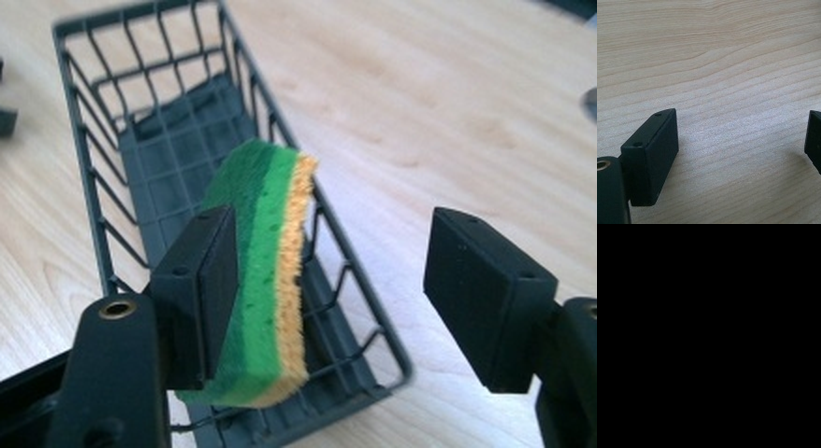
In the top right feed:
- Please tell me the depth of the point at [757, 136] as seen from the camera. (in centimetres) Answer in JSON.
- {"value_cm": 11.4}
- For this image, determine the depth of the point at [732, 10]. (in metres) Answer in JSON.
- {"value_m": 0.169}
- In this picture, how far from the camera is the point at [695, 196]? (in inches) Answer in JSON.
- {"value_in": 3.9}
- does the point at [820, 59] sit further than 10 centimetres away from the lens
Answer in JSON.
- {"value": true}
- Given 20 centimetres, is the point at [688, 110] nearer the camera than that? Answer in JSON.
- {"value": true}
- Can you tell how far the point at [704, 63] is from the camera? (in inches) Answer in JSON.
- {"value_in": 5.5}
